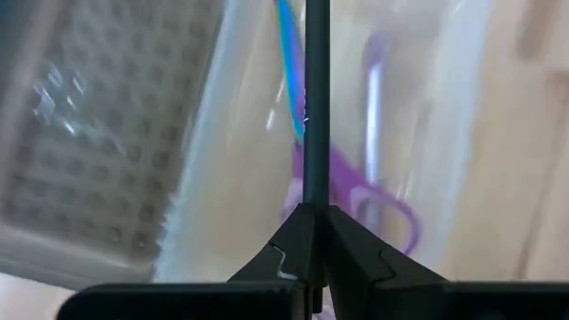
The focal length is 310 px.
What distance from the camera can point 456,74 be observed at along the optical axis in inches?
7.42

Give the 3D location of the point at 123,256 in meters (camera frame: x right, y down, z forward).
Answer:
(-0.097, 0.059, 0.186)

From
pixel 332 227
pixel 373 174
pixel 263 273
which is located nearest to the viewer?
pixel 263 273

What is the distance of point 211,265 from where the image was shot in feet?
0.605

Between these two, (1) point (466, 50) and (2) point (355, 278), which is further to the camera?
(1) point (466, 50)

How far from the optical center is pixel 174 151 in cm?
18.9

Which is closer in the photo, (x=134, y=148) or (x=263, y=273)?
(x=263, y=273)

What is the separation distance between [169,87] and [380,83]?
13.1 cm

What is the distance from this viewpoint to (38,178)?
0.626 feet

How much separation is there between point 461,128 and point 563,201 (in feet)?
0.245

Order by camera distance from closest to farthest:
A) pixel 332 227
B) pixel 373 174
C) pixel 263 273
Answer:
1. pixel 263 273
2. pixel 332 227
3. pixel 373 174

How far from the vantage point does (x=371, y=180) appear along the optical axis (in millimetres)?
185

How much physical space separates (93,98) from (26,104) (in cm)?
4.4

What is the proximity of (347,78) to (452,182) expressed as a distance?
3.55 inches

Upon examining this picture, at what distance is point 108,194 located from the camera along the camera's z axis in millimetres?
188

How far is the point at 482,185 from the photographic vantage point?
0.182 metres

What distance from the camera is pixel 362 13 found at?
19.3 cm

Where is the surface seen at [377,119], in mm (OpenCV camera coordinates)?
(57, -25, 188)

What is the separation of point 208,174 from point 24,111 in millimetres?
125

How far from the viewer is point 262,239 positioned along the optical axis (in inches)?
7.25

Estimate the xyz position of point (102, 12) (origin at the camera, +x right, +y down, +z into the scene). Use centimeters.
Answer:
(-11.6, -9.4, 19.8)

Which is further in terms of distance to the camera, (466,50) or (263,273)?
(466,50)

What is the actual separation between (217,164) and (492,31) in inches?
7.52
